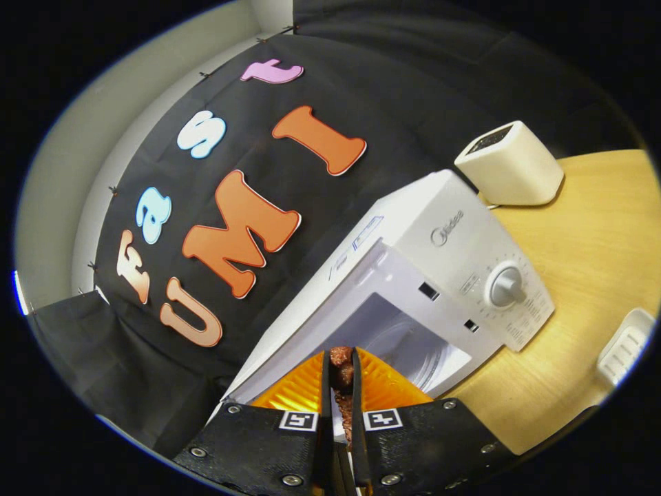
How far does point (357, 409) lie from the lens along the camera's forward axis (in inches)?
2.51

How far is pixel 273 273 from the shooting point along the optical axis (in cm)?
66.0

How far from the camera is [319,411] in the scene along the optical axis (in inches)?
2.54

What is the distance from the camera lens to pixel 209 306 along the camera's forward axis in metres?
0.687

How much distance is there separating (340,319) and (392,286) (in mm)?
56

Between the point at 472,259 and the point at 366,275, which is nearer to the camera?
the point at 472,259

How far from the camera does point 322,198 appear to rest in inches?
24.45

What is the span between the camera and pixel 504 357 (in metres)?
0.179

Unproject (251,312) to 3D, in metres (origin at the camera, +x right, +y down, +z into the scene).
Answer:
(-0.268, 0.245, 0.684)

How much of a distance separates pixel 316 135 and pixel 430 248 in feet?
2.010

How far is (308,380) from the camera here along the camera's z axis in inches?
3.56

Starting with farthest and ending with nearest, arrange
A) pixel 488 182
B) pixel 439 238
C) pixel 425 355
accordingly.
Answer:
pixel 488 182
pixel 425 355
pixel 439 238

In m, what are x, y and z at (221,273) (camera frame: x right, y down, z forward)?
(-0.364, 0.093, 0.667)

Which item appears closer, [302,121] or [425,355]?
[425,355]

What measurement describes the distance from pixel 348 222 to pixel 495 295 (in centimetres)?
50.9

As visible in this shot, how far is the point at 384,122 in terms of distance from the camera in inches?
22.61

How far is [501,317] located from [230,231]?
2.296ft

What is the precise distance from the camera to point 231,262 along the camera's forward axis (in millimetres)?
667

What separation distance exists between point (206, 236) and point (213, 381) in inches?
28.64

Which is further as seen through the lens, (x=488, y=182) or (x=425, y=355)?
(x=488, y=182)

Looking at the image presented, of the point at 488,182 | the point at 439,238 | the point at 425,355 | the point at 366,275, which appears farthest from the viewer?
the point at 488,182

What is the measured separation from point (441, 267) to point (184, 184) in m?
0.832

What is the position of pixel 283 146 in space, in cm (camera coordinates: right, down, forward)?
(-14.8, -35.7, 60.6)
